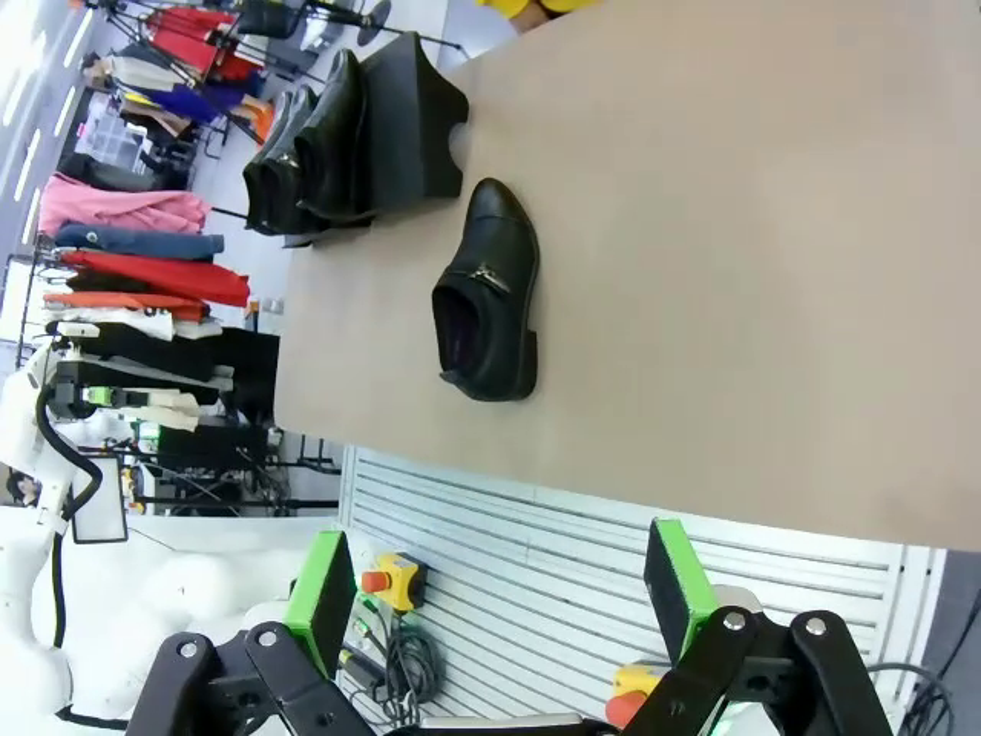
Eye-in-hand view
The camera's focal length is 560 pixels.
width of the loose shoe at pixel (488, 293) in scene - 10.8 centimeters
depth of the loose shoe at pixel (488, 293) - 56.3 centimeters
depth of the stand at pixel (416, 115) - 68.2 centimeters
